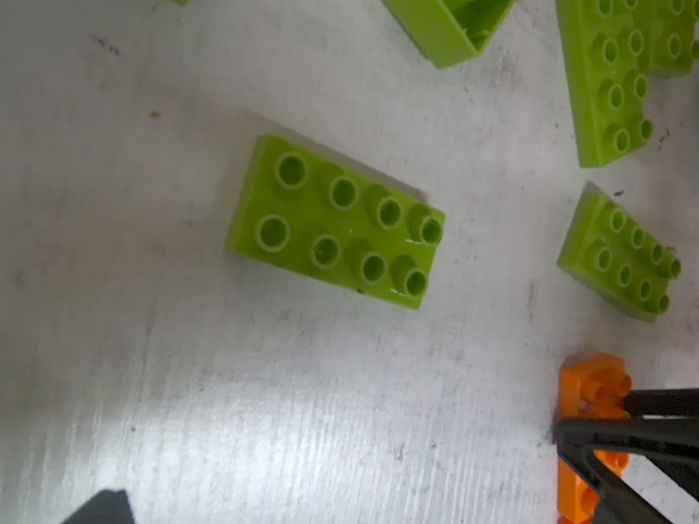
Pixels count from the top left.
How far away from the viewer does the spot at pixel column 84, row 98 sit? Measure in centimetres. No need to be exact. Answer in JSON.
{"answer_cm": 11}

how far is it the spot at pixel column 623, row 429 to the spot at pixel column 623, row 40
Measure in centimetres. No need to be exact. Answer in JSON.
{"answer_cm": 14}

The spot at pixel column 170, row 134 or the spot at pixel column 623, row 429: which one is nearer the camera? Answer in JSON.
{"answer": "spot at pixel column 170, row 134"}

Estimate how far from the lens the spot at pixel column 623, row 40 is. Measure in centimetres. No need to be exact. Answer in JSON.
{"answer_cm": 18}

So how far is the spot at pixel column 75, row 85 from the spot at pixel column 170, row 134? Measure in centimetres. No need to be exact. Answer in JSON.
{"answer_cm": 2}

